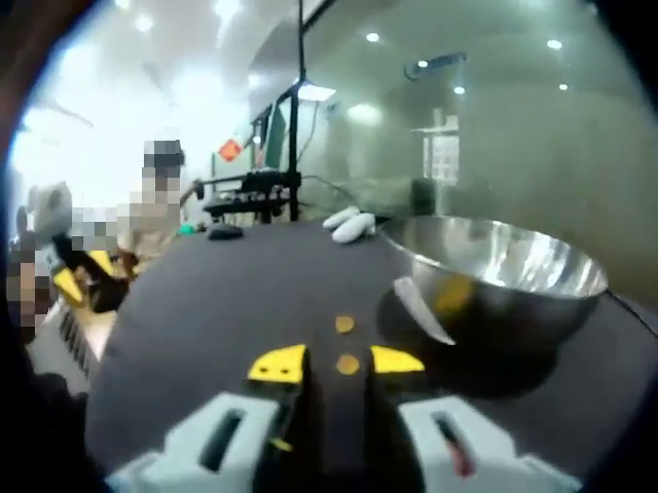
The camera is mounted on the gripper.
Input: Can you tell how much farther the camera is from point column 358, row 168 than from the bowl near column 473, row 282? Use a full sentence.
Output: The range offset of point column 358, row 168 beyond the bowl near column 473, row 282 is 30.7 inches.
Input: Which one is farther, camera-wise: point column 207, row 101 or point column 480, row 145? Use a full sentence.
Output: Of point column 207, row 101 and point column 480, row 145, the one farther from the camera is point column 207, row 101.
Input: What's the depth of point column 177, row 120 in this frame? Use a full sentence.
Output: The range from the camera to point column 177, row 120 is 90.9 inches.
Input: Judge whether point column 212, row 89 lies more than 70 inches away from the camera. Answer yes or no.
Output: yes
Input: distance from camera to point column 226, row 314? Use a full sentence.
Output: Measured from the camera, point column 226, row 314 is 7.6 inches away.
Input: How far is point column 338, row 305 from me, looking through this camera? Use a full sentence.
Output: The camera's distance to point column 338, row 305 comes out to 8.7 inches.
